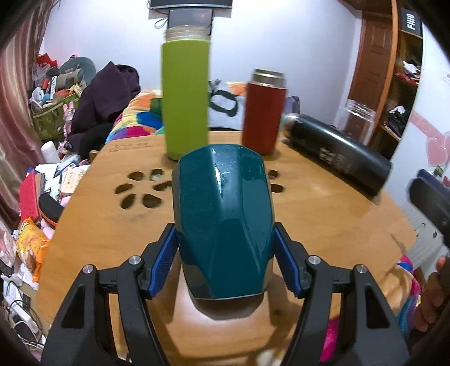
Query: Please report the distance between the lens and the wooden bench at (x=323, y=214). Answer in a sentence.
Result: By my estimate, the wooden bench at (x=323, y=214) is 0.18 m from the camera.
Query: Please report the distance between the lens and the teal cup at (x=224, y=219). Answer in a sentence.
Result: By my estimate, the teal cup at (x=224, y=219) is 0.09 m from the camera.
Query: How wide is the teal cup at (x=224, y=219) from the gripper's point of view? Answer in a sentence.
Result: The width across the teal cup at (x=224, y=219) works out to 0.06 m.
